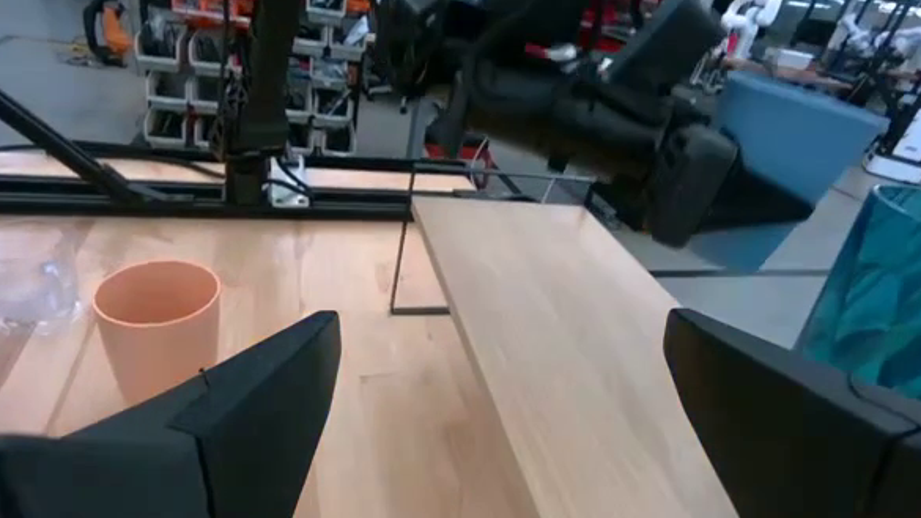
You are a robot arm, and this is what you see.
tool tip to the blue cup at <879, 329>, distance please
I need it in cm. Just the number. 20.5
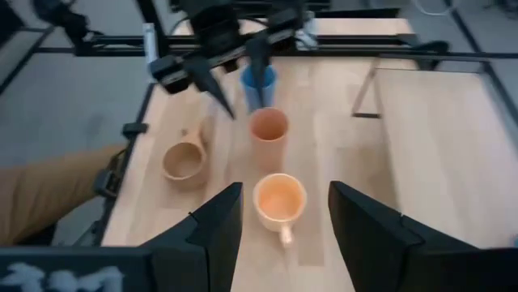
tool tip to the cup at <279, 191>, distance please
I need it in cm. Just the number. 39.3
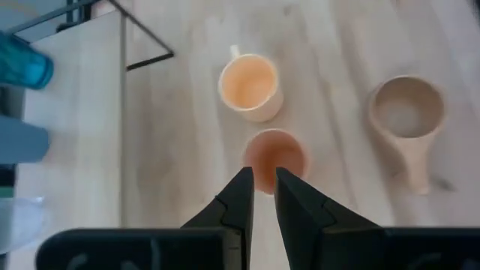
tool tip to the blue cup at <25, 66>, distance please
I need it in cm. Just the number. 43.8
